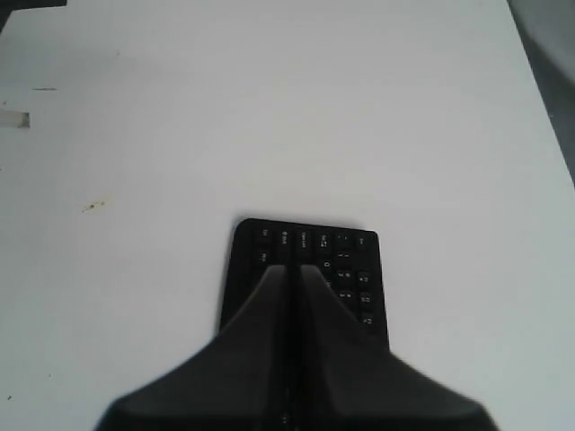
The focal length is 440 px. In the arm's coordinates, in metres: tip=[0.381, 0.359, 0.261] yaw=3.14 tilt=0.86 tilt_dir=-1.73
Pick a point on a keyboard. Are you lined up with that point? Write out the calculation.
Keyboard: pixel (346, 260)
Spot straight below the gripper: (217, 395)
Error right in the picture ≈ 0.109 m
Error up in the picture ≈ 0.115 m
Picture right, in the arm's axes = (cos(yaw), sin(yaw)) = (cos(3.14), sin(3.14)) = (-1.000, 0.002)
Picture up, in the arm's axes = (-sin(yaw), cos(yaw)) = (-0.002, -1.000)
Move = error right × picture right + error up × picture up = 0.109 × (-1.000, 0.002) + 0.115 × (-0.002, -1.000) = (-0.109, -0.115) m
Target = tip + move = (0.381, 0.359) + (-0.109, -0.115) = (0.272, 0.244) m
Distance to move = √((-0.109)² + (-0.115)²) = 0.158 m
Lined up (within 0.02 m)? 0.158 ≥ 0.02, so no
